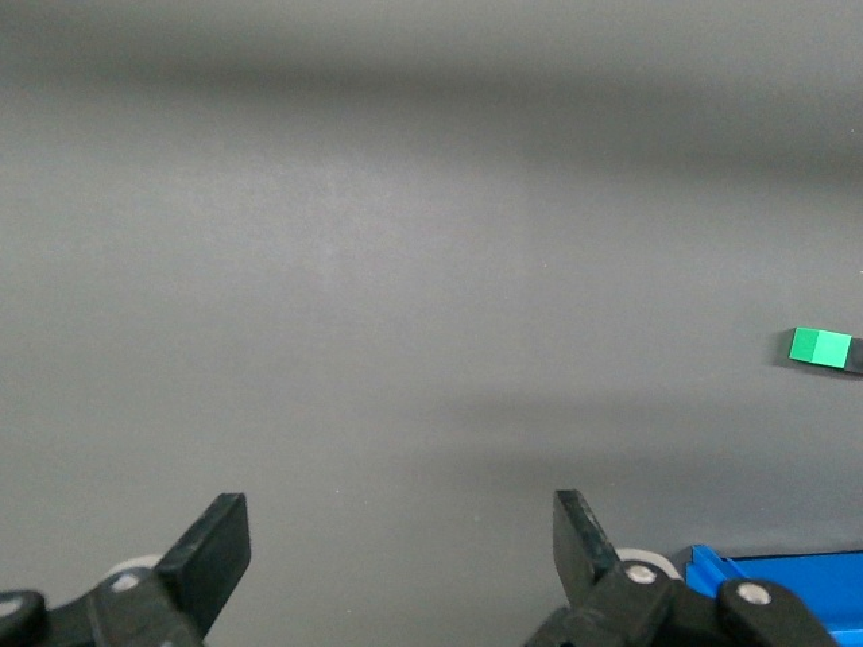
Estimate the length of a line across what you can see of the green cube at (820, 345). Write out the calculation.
True size ≈ 3.6 cm
Edge pixels: (817, 364), (823, 331)
Apparent size = sqrt((823 - 817)^2 + (364 - 331)^2) = 34 px
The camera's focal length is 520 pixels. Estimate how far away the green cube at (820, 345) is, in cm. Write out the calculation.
Depth = focal length * true size / apparent size = 520 * 3.6 / 34 = 55.1 cm
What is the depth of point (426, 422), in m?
0.583
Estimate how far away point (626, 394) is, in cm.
58.1
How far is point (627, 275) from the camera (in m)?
0.571
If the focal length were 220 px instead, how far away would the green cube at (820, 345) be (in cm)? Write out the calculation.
Depth = focal length * true size / apparent size = 220 * 3.6 / 34 = 23.3 cm
